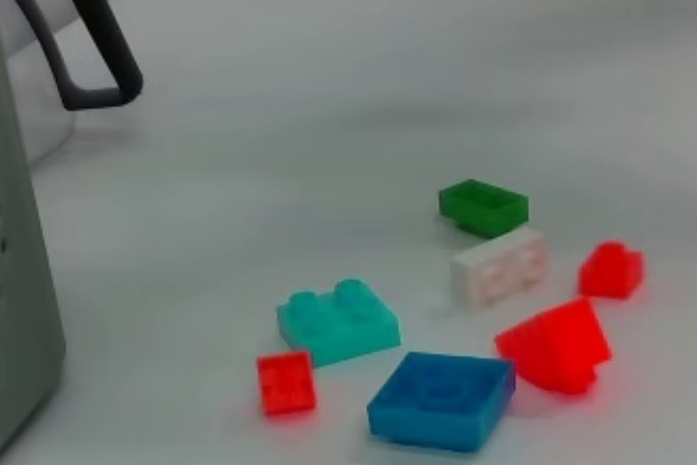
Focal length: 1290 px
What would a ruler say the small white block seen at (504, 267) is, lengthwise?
Somewhere around 3.3 cm.

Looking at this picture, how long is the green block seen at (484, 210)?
It measures roughly 3.3 cm.

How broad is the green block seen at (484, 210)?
That'd be about 1.9 cm.

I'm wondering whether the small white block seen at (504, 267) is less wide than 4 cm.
Yep.

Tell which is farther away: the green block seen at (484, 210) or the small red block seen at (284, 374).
I think the green block.

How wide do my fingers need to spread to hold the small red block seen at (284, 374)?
It's about 1.6 cm across.

